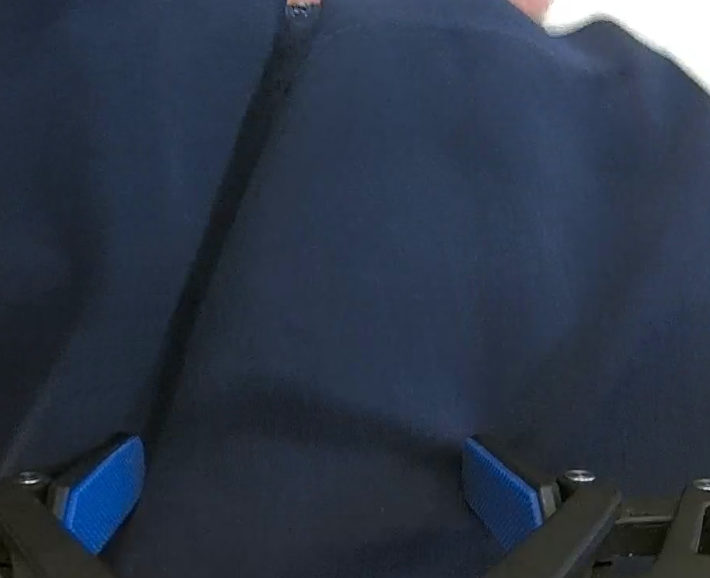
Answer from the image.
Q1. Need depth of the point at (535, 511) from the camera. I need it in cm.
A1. approx. 9.0 centimeters

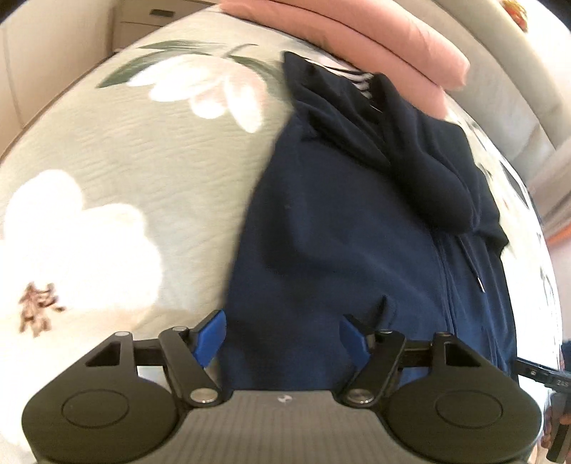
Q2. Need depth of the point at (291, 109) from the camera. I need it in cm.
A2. approx. 28.1 centimeters

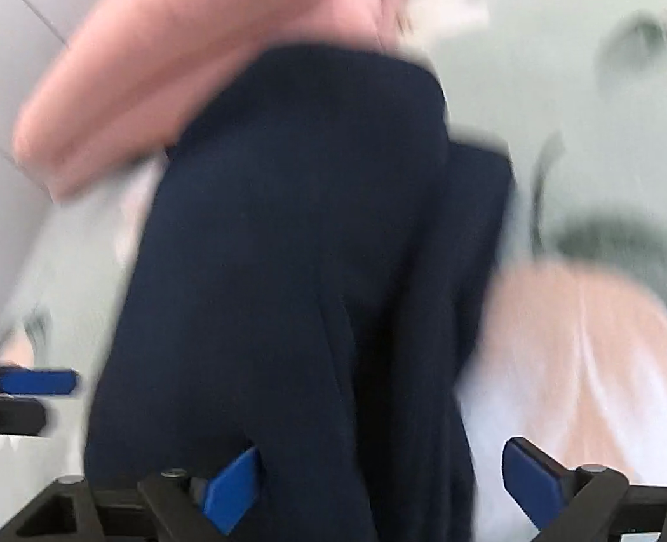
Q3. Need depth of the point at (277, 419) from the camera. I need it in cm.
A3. approx. 13.2 centimeters

